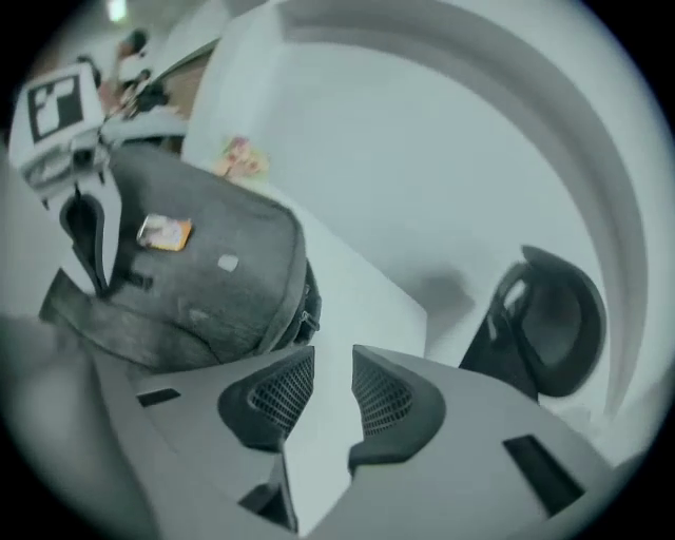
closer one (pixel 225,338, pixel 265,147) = Pixel 225,338
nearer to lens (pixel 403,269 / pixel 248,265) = Pixel 248,265
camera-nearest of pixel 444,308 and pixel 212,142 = Pixel 212,142
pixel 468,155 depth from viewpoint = 32.4 cm
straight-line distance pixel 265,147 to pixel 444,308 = 105.3 cm
